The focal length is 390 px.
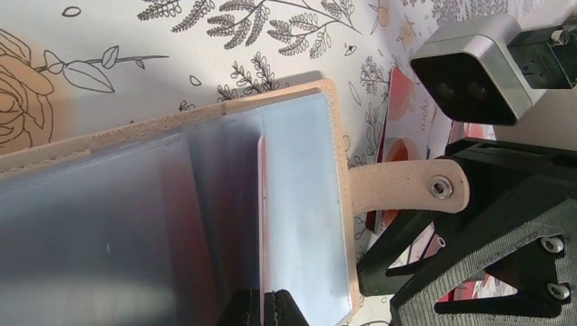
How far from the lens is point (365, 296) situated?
195 millimetres

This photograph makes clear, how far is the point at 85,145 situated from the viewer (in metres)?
0.087

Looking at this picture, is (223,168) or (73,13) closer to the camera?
(73,13)

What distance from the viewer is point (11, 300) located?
7.2 centimetres

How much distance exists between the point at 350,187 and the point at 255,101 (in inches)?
2.52

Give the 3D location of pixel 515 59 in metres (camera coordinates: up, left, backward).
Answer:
(0.038, -0.082, -0.149)

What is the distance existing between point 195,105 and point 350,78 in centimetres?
8.6

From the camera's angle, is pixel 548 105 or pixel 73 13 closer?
pixel 73 13

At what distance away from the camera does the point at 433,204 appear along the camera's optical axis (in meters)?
0.165

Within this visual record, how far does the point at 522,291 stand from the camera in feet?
0.553

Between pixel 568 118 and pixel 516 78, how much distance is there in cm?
3.5

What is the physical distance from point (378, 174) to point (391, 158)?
0.140 feet

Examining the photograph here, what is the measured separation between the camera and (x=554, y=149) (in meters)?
0.177

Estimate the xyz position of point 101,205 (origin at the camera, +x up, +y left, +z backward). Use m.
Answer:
(-0.010, 0.043, -0.087)

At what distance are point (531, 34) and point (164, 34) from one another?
0.414ft

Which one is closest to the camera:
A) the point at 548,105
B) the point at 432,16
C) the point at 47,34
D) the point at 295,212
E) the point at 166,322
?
the point at 47,34

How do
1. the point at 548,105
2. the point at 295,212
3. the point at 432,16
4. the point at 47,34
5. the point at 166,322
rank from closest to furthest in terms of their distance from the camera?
the point at 47,34
the point at 166,322
the point at 295,212
the point at 548,105
the point at 432,16

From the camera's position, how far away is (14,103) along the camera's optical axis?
0.075 metres

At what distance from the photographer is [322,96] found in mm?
150

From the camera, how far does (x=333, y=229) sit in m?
0.165

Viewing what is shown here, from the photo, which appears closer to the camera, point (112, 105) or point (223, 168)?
point (112, 105)

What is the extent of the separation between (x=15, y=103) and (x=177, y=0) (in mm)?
50

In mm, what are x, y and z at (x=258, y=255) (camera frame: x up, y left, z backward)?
(-31, 10, -130)
